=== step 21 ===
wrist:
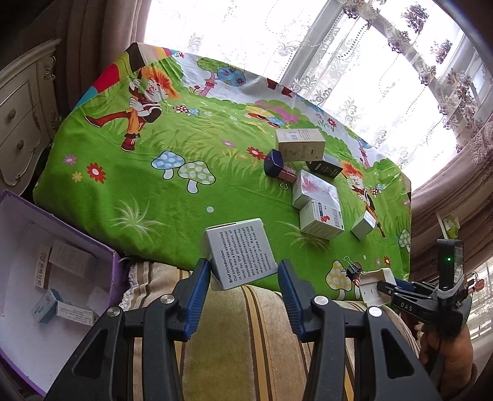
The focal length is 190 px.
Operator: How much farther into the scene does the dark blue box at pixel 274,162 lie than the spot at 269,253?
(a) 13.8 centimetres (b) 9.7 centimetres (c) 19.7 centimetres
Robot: (c) 19.7 centimetres
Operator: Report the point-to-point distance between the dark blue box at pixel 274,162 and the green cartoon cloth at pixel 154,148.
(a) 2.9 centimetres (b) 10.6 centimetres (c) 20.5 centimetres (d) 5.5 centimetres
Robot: (c) 20.5 centimetres
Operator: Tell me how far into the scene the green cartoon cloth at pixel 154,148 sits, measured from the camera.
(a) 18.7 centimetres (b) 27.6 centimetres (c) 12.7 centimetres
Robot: (b) 27.6 centimetres
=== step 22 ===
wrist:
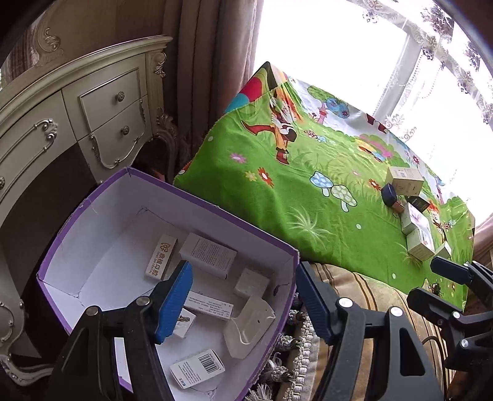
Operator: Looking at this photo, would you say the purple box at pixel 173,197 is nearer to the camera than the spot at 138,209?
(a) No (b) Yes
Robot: (b) Yes
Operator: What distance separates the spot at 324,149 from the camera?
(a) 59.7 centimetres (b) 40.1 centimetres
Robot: (b) 40.1 centimetres
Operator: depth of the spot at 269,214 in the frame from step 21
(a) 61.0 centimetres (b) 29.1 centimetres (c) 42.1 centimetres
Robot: (b) 29.1 centimetres
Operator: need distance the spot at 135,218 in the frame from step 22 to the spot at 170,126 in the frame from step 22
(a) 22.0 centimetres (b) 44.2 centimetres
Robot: (b) 44.2 centimetres
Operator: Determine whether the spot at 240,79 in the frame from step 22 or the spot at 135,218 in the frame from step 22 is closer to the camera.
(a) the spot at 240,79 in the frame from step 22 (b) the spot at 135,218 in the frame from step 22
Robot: (b) the spot at 135,218 in the frame from step 22
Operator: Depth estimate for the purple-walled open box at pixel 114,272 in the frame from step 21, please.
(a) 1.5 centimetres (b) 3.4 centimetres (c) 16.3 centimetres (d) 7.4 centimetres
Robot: (c) 16.3 centimetres
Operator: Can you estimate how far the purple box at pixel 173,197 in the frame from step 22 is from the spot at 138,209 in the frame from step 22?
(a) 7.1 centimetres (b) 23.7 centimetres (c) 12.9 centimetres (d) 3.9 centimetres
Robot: (c) 12.9 centimetres
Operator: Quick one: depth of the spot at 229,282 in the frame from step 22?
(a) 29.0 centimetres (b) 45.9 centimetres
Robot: (a) 29.0 centimetres
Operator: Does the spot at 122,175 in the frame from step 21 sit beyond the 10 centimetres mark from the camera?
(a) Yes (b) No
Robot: (a) Yes
